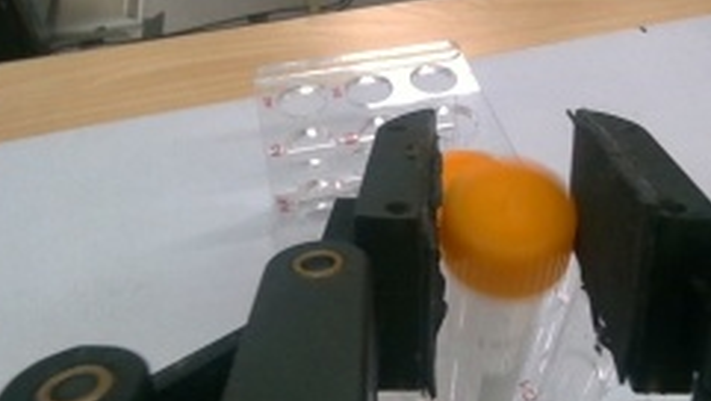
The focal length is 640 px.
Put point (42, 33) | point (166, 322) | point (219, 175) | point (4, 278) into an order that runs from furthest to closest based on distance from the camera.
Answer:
1. point (42, 33)
2. point (219, 175)
3. point (4, 278)
4. point (166, 322)

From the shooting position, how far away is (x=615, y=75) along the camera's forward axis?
0.34 meters

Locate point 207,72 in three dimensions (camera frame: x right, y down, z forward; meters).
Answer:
(-0.087, -0.077, 0.393)

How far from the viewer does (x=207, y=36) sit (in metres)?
0.42

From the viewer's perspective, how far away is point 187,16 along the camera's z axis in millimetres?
1675

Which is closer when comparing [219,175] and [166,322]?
[166,322]

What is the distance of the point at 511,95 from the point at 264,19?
1417 millimetres

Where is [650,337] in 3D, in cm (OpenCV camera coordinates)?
(3.7, 1.7, 7.7)

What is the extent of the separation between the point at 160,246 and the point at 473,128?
0.14m

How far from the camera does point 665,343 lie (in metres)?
0.08

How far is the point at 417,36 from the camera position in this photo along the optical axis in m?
0.41

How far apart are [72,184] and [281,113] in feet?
0.44

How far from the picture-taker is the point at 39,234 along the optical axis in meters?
0.29

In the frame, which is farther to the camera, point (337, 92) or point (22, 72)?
point (22, 72)

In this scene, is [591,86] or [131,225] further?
[591,86]

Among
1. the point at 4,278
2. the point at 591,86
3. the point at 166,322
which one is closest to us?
the point at 166,322

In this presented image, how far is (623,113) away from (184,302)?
228 mm

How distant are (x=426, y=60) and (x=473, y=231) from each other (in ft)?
0.49

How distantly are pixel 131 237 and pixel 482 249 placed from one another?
0.708 feet

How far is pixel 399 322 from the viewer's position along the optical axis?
0.08 metres

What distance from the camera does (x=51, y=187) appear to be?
0.31 meters

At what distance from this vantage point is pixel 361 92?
228 millimetres

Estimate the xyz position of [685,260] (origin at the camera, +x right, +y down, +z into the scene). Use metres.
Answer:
(0.039, 0.007, 0.073)
